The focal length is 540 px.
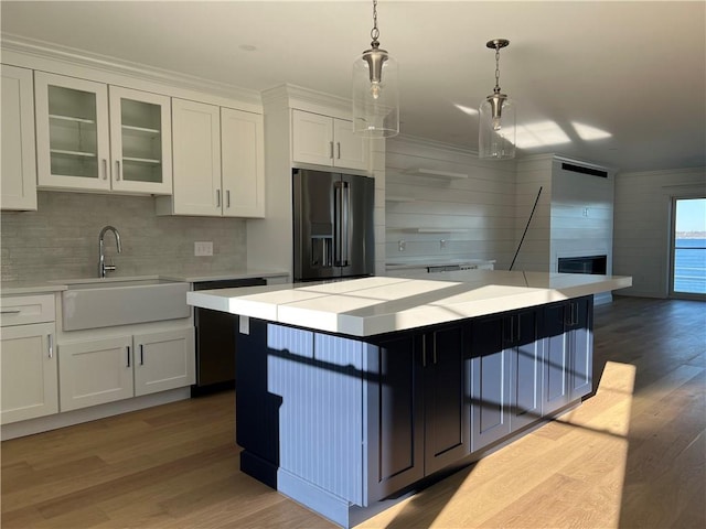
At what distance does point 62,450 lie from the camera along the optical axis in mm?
2963

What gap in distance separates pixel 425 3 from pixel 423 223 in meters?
4.08

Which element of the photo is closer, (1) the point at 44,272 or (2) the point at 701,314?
(1) the point at 44,272

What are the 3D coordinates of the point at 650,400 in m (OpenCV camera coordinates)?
(2.09, 0.96, 3.78)

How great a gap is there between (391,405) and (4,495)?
5.95 ft

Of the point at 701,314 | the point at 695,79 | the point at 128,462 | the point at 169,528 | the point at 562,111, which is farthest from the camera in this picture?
the point at 701,314

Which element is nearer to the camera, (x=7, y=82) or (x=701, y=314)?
(x=7, y=82)

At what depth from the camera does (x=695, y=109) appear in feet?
16.5

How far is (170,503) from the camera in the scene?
2.34 metres

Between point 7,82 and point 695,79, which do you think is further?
point 695,79

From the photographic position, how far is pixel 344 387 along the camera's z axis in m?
2.11

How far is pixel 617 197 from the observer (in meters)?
9.82

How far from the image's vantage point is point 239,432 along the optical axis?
2.65 m

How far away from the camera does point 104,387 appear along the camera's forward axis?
3418mm

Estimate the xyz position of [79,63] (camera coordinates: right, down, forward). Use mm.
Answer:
(-1780, -1312, 3504)

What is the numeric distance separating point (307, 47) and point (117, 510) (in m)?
2.76

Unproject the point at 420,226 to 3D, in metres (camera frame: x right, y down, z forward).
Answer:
(0.85, -0.48, 6.71)

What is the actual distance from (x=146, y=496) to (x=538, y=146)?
6.27m

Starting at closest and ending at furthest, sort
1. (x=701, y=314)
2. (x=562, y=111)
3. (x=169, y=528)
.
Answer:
(x=169, y=528)
(x=562, y=111)
(x=701, y=314)

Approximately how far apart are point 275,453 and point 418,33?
2469 mm

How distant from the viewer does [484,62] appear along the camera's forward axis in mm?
3693

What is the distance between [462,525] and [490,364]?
808 millimetres

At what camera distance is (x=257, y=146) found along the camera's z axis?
450 centimetres
